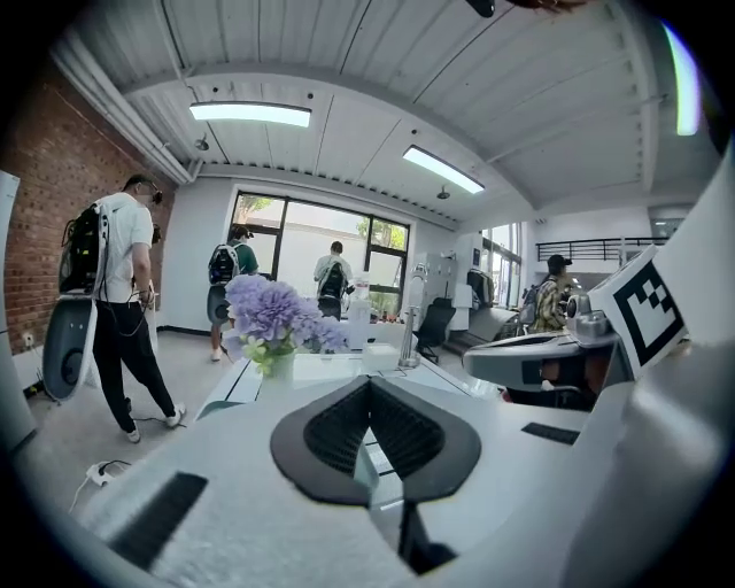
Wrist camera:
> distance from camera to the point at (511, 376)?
The depth is 10 cm.
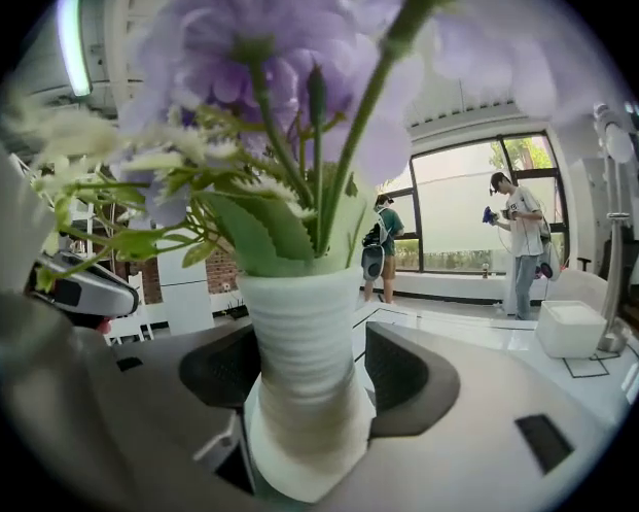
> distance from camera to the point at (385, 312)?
The depth is 44 cm.
